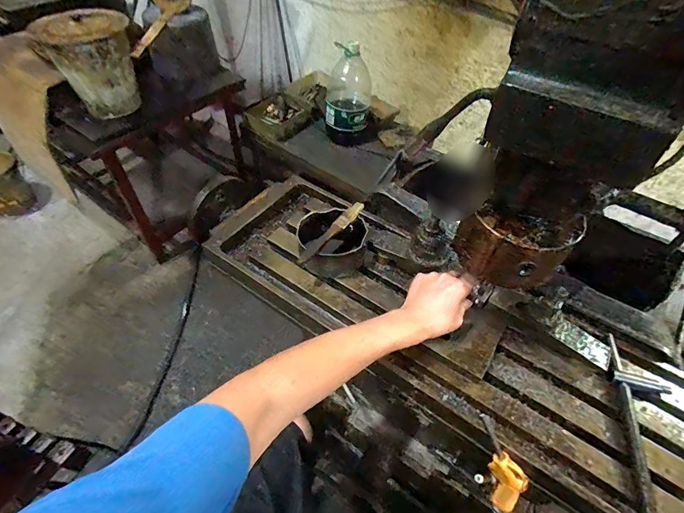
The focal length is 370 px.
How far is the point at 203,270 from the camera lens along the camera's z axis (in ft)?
5.21

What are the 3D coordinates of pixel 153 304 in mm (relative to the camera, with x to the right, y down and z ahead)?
(-803, 206, 1595)

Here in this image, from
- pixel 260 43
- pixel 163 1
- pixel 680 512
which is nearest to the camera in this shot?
pixel 680 512

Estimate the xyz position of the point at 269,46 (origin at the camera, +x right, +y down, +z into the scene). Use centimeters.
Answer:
(-37.9, -110.1, 196.4)

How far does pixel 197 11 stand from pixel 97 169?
3.384 feet

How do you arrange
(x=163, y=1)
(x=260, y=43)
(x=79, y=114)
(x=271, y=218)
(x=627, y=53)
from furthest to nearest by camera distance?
(x=260, y=43)
(x=163, y=1)
(x=79, y=114)
(x=271, y=218)
(x=627, y=53)

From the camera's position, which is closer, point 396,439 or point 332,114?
point 396,439

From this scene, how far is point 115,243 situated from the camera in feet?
5.71

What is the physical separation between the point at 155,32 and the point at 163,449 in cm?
143.3

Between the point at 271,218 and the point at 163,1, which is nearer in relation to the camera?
the point at 271,218

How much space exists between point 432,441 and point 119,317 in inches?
56.77

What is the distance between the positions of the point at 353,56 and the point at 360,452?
1.28 m

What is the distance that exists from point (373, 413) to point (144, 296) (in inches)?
52.66

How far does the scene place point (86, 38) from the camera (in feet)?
3.52

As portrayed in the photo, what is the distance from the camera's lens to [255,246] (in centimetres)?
67.2

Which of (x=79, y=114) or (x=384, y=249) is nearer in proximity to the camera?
(x=384, y=249)

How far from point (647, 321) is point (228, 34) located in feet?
6.85

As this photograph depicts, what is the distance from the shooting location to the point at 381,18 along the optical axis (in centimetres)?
162.0

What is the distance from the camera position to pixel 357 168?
1.70 metres

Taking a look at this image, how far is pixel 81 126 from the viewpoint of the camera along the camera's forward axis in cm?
125.5

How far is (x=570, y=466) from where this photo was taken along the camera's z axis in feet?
1.49

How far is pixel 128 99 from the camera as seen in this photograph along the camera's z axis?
4.144ft

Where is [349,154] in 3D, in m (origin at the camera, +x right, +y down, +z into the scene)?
(0.031, -0.449, 1.651)
